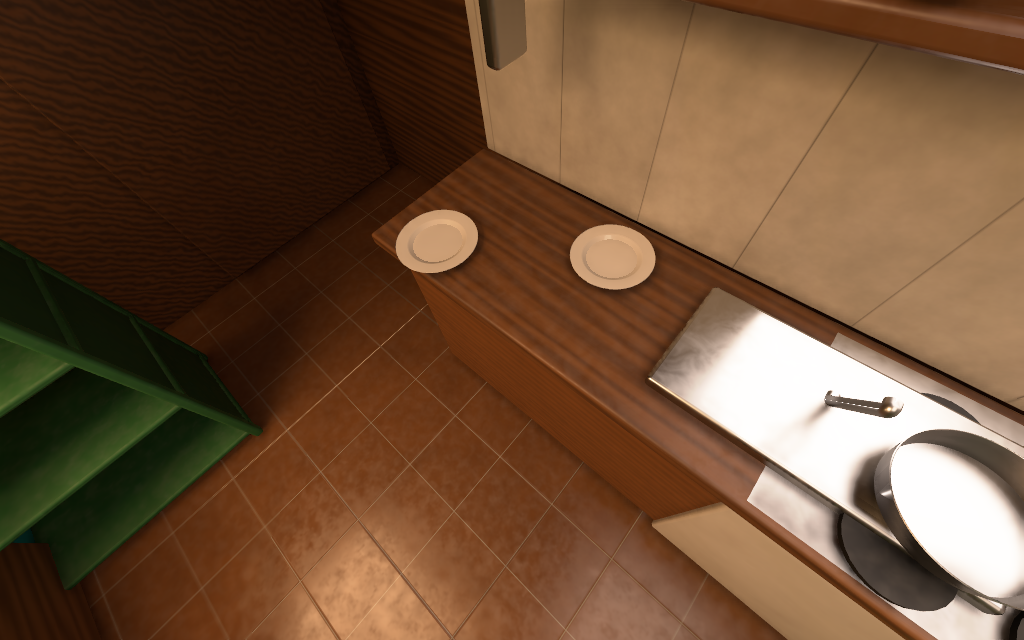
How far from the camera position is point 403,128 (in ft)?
8.310

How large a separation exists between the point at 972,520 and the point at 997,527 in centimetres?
3.7

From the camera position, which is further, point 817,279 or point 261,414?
point 261,414

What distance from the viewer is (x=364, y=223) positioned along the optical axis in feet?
8.615

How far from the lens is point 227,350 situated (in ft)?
7.168

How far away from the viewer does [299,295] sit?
2347 mm

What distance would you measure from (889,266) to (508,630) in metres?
1.630

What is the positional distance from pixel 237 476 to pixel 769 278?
7.543ft

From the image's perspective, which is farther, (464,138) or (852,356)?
(464,138)

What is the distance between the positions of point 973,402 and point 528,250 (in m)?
1.079

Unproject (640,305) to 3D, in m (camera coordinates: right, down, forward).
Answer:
(0.345, -0.039, 1.025)

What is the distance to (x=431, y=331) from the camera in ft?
6.994

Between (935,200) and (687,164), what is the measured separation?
445mm

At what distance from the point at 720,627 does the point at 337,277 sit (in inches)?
99.18

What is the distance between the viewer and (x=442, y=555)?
1.572 m

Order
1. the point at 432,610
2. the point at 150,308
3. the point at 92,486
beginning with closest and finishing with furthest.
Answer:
1. the point at 432,610
2. the point at 92,486
3. the point at 150,308

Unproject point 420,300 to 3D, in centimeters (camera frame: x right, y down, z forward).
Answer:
(-53.9, -11.5, 224.8)

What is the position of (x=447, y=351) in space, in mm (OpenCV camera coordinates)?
(-348, 170, 2058)

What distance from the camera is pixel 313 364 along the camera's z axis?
2089mm

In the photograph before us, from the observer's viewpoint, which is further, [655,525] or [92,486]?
[92,486]

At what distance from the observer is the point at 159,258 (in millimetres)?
2090

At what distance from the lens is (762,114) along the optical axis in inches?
29.75

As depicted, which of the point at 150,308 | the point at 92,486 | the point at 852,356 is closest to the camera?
the point at 852,356
